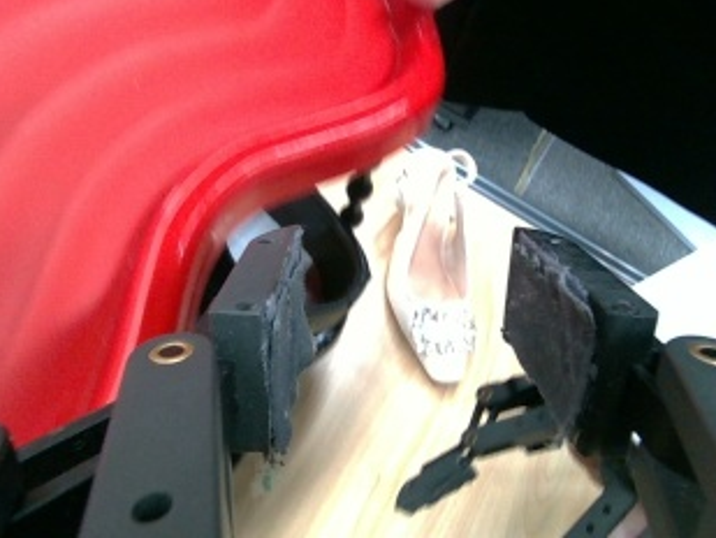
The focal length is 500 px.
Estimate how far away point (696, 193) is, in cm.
131.3
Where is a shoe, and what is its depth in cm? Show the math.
Location: (427, 270)
Opposite edges: (430, 376), (433, 149)
Size in the image = sqrt((433 - 430)^2 + (376 - 149)^2) = 227 px
Physical size ≈ 22.4 cm
Distance = focal length * physical size / size in the image = 500 * 22.4 / 227 = 49.3 cm
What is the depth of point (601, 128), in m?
1.32
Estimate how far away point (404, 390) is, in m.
0.45
